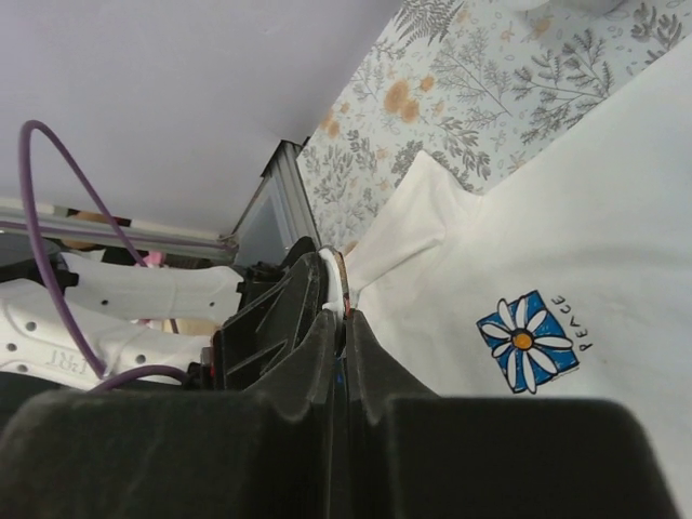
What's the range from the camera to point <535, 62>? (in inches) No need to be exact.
16 inches.
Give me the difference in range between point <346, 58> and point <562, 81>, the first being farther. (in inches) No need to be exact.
12 inches.
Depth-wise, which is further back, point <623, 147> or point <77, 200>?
Point <77, 200>.
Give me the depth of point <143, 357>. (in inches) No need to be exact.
13 inches.
